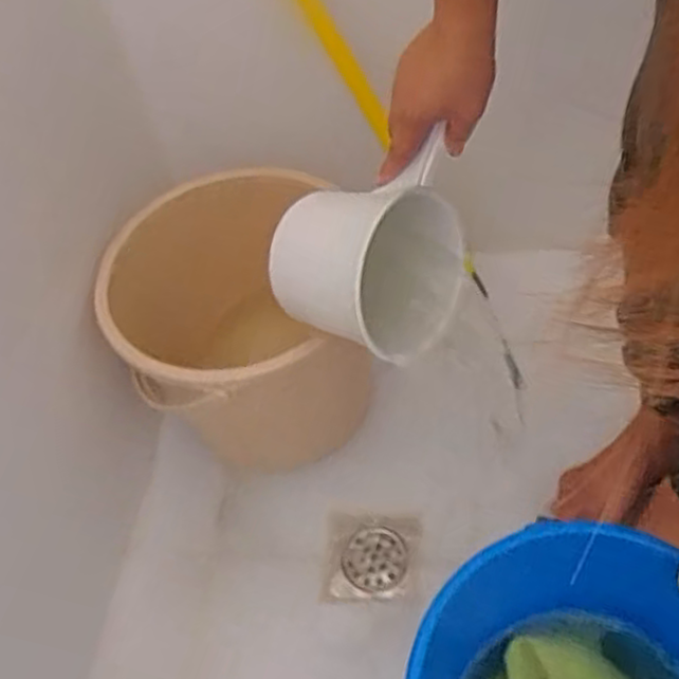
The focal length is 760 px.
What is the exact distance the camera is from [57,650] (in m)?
0.798

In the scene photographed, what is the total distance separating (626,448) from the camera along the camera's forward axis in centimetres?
81.5

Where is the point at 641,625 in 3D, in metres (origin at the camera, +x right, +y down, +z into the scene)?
(0.268, 0.253, 0.659)

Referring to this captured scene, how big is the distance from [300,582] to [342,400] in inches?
8.97

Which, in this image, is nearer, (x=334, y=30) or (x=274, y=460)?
(x=334, y=30)

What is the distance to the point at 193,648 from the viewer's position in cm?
82.9

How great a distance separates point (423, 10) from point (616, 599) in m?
0.588

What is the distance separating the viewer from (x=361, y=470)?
916mm

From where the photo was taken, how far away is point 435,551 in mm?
854

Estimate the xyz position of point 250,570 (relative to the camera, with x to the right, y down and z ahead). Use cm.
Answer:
(-10.1, 26.5, 87.6)

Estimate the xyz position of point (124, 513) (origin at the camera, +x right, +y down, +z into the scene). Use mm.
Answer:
(-250, 203, 901)

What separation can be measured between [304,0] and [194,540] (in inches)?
23.89

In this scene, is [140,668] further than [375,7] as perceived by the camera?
Yes

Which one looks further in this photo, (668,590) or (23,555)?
(23,555)

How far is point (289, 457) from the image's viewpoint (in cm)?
95.0

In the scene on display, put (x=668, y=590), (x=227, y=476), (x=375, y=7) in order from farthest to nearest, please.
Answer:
(x=227, y=476) > (x=375, y=7) > (x=668, y=590)

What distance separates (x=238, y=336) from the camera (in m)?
0.940

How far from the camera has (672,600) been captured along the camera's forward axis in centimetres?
66.4

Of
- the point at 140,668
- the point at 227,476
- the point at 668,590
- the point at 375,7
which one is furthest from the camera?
the point at 227,476

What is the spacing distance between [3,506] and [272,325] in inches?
14.25

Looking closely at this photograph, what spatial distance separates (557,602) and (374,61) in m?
0.554

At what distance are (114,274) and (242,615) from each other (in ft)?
1.303

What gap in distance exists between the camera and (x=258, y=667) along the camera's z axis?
80.4 centimetres
